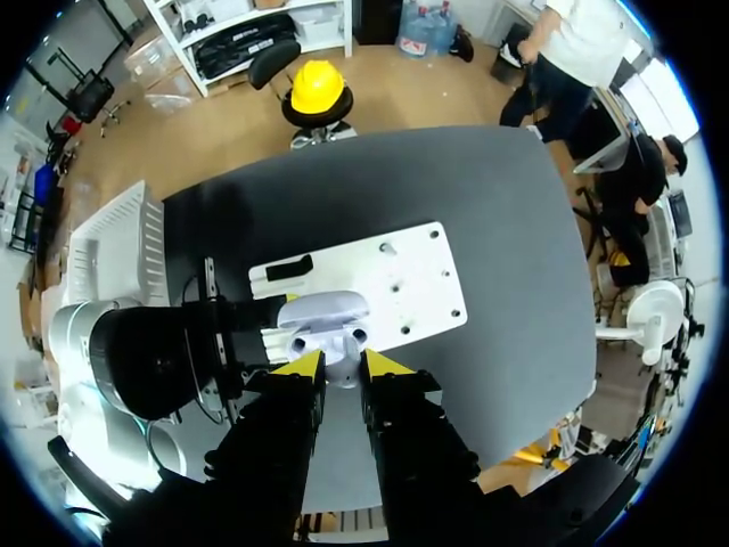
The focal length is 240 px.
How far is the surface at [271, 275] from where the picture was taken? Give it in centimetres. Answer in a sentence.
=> The distance from the camera to the surface at [271, 275] is 31 cm.
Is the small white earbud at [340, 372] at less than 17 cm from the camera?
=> yes
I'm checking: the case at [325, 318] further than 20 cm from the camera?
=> no
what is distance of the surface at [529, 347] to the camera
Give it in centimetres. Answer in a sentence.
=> The z-distance from the camera to the surface at [529, 347] is 33 cm.
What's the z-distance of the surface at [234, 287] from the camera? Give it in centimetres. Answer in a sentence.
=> The z-distance from the camera to the surface at [234, 287] is 34 cm.
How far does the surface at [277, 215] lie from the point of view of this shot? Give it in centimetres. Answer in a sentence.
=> From the viewpoint of this photo, the surface at [277, 215] is 36 cm away.
